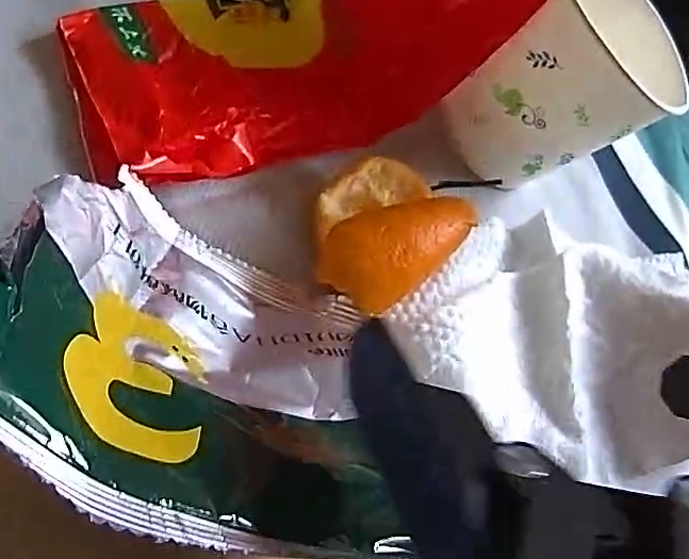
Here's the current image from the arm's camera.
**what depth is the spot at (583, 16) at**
7.1 inches.

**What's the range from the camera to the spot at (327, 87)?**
9.0 inches.

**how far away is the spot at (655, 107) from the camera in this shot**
7.5 inches.

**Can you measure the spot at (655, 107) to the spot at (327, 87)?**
4.5 inches.

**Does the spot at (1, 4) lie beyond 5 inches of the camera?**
Yes.

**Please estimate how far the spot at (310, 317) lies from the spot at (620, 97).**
4.6 inches.

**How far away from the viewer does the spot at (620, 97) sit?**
7.5 inches.

